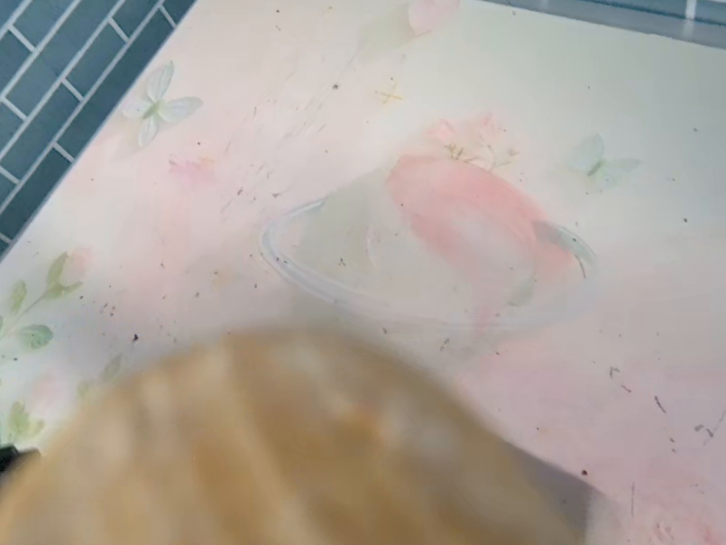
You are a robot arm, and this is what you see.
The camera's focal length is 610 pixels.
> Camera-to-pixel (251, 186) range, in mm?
587 mm
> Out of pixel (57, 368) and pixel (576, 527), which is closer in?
pixel (576, 527)
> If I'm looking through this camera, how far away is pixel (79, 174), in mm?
685 mm
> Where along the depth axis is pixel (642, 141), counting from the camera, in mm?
478 mm
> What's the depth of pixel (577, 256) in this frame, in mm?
456 mm
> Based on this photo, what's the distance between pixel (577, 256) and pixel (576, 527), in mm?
170 mm
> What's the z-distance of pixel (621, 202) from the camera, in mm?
463 mm
